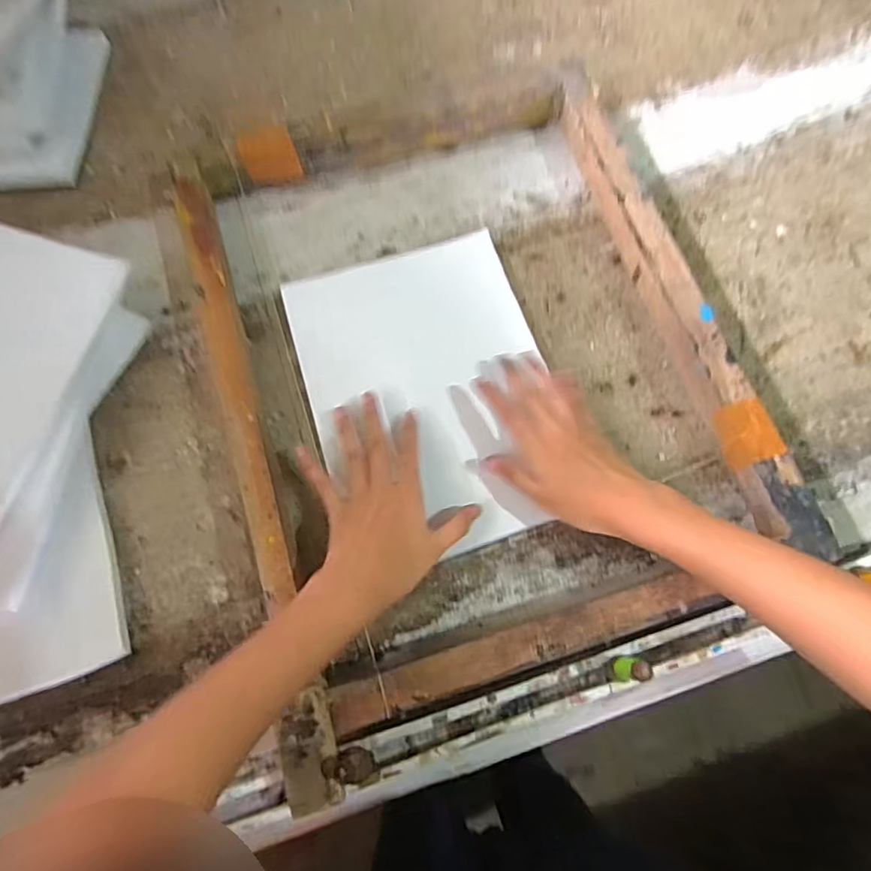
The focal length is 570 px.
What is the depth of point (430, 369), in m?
0.477
